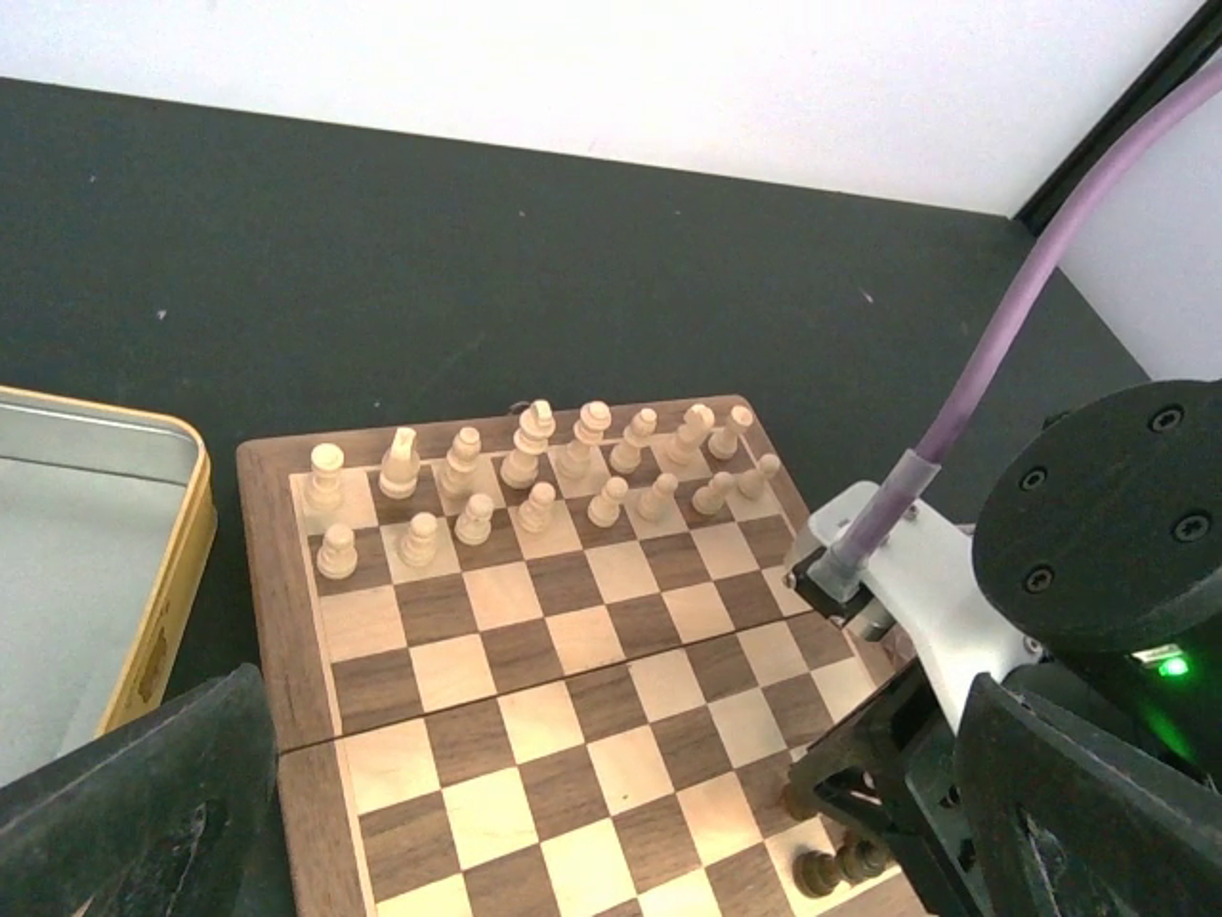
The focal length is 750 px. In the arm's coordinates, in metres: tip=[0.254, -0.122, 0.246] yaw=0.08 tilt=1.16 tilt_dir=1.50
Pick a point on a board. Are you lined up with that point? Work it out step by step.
Board: pixel (554, 721)
Going straight down, the gripper lands: below the picture
Offset right in the picture ≈ 0.044 m
Offset up in the picture ≈ 0.078 m
Picture right, in the arm's axes = (cos(yaw), sin(yaw)) = (cos(0.08), sin(0.08)) = (0.997, 0.080)
Picture up, in the arm's axes = (-sin(yaw), cos(yaw)) = (-0.080, 0.997)
Move = offset right × picture right + offset up × picture up = 0.044 × (0.997, 0.080) + 0.078 × (-0.080, 0.997) = (0.038, 0.081) m
Target = tip + move = (0.254, -0.122) + (0.038, 0.081) = (0.292, -0.041) m
Distance to move = √(0.038² + 0.081²) = 0.089 m
Lined up (within 0.02 m)? 0.089 ≥ 0.02, so no
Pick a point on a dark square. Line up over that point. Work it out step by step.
Dark square: pixel (409, 845)
Going straight down, the gripper lands: below the picture
Offset right in the picture ≈ -0.006 m
Offset up in the picture ≈ 0.027 m
Picture right, in the arm's axes = (cos(yaw), sin(yaw)) = (cos(0.08), sin(0.08)) = (0.997, 0.080)
Picture up, in the arm's axes = (-sin(yaw), cos(yaw)) = (-0.080, 0.997)
Move = offset right × picture right + offset up × picture up = -0.006 × (0.997, 0.080) + 0.027 × (-0.080, 0.997) = (-0.008, 0.026) m
Target = tip + move = (0.254, -0.122) + (-0.008, 0.026) = (0.246, -0.096) m
Distance to move = √((-0.008)² + 0.026²) = 0.027 m
Lined up to begin with (within 0.02 m)? 0.027 ≥ 0.02, so no
